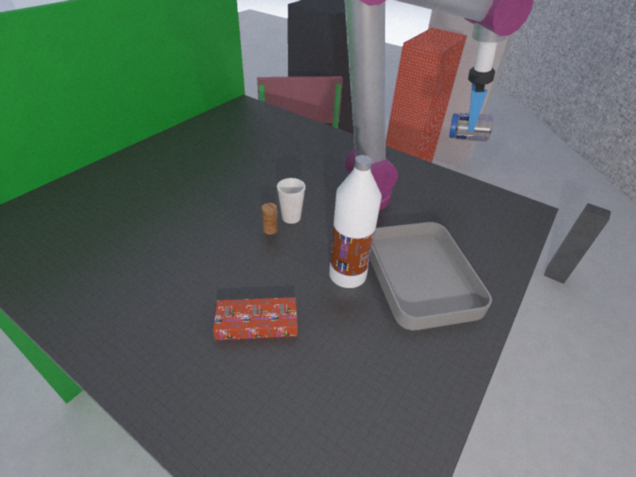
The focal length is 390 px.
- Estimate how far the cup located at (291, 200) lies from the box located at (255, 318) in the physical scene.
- ~0.333 metres
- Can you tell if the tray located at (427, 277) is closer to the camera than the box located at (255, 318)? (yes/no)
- no
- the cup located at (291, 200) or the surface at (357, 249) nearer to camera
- the surface at (357, 249)
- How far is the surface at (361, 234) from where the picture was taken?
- ~0.791 metres
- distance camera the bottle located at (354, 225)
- ~0.773 metres
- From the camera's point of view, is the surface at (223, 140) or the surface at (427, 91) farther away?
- the surface at (427, 91)
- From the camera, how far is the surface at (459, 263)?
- ~0.956 metres
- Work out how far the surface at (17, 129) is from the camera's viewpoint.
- ~1.023 metres
